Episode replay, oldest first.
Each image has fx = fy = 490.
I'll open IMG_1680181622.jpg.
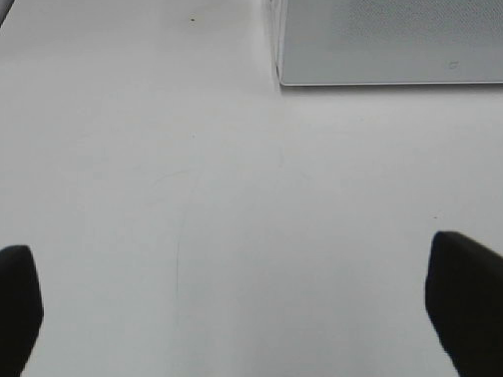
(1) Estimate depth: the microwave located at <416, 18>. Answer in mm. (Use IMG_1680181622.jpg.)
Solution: Approx. 468 millimetres
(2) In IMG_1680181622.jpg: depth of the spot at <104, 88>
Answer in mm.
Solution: Approx. 542 millimetres
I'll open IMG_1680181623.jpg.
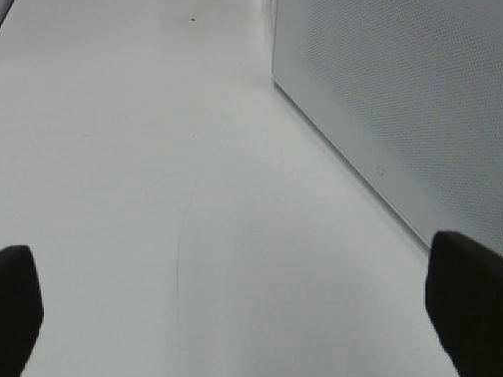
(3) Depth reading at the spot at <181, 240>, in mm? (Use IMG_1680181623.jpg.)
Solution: Approx. 418 millimetres
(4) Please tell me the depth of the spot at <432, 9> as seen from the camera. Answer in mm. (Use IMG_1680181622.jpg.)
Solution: Approx. 461 millimetres
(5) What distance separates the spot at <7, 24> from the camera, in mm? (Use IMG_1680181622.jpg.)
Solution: Approx. 617 millimetres
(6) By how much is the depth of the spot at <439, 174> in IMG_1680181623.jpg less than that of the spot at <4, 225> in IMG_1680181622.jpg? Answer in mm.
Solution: 63 millimetres
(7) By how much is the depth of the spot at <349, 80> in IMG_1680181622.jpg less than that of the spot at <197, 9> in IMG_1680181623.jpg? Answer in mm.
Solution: 119 millimetres
